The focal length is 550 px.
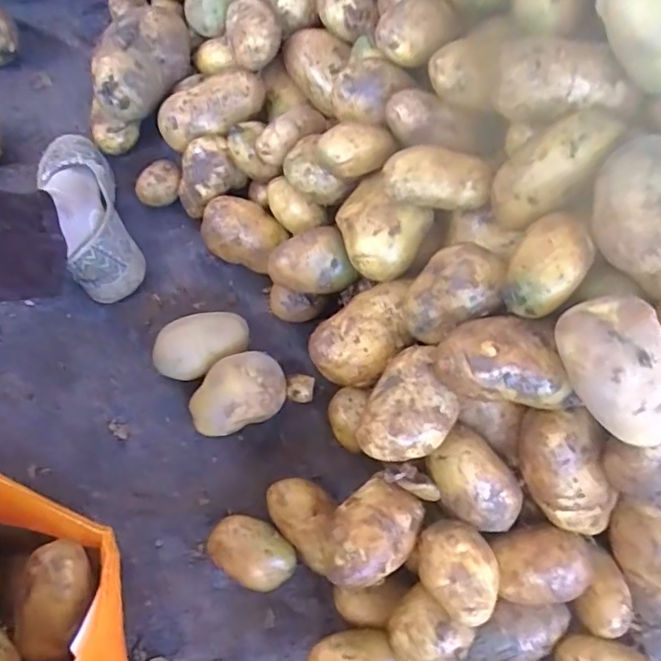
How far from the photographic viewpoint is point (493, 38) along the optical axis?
457 millimetres

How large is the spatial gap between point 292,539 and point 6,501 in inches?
10.09

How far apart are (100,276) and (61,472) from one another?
20.8cm

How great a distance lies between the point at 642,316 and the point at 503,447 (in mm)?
161

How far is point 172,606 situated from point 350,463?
0.215 meters

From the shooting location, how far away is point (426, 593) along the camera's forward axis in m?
0.441

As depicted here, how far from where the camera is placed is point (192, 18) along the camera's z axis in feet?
2.046

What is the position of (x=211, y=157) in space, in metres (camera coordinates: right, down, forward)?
(-0.128, -0.184, 0.587)

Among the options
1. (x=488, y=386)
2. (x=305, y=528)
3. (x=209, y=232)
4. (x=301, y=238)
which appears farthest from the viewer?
(x=209, y=232)

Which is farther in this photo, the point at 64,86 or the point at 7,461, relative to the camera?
the point at 64,86

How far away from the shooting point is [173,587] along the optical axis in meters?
0.494

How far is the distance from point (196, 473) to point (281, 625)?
162mm

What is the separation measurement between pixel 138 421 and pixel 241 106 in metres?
0.354

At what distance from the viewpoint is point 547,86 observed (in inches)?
16.31

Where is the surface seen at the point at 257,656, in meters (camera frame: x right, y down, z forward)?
(-0.065, 0.291, 0.477)

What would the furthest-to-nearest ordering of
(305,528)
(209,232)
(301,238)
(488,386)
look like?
1. (209,232)
2. (301,238)
3. (305,528)
4. (488,386)

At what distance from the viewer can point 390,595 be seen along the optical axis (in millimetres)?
479

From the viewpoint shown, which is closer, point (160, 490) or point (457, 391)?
point (457, 391)

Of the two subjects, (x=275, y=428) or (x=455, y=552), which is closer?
(x=455, y=552)

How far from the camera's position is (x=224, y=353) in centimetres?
54.5

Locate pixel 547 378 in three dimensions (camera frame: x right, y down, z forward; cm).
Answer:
(14.9, 3.4, 39.4)

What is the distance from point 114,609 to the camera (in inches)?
16.75

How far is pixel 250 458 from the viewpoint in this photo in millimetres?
552
